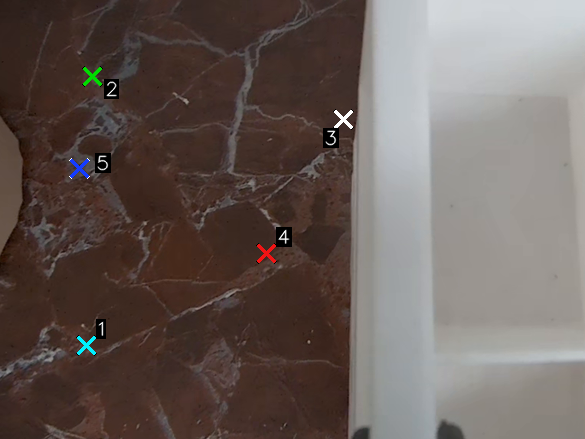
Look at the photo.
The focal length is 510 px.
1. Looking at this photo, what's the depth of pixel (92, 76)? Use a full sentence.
The distance between the lens and pixel (92, 76) is 0.370 m.
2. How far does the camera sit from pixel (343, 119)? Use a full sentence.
Pixel (343, 119) is at a depth of 0.349 m.
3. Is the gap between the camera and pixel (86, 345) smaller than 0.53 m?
Yep.
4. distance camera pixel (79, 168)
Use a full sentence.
In camera coordinates, pixel (79, 168) has a depth of 0.364 m.
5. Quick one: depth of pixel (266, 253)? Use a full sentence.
By my estimate, pixel (266, 253) is 0.346 m from the camera.
